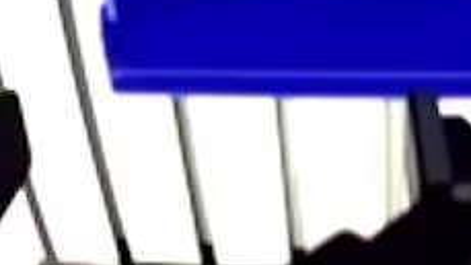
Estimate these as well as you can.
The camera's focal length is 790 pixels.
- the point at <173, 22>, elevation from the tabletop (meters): 0.04
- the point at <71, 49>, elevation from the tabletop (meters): 0.00
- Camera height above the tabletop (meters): 0.30
